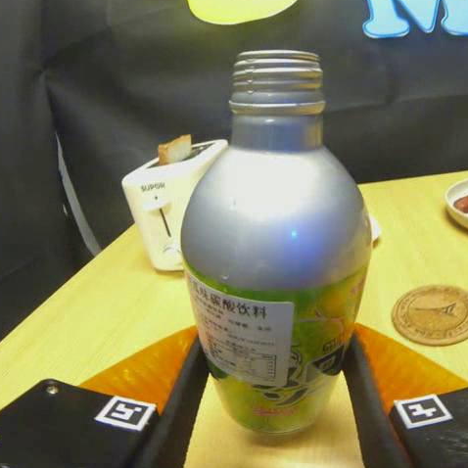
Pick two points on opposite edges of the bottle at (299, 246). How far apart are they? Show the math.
Physical size ≈ 5.8 cm
Opposite edges: (183, 222), (369, 261)
Size in pixels = sqrt((369 - 183)^2 + (261 - 222)^2) = 190 px
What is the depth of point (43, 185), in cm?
67.7
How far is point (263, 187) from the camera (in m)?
0.09
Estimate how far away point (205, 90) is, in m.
0.66
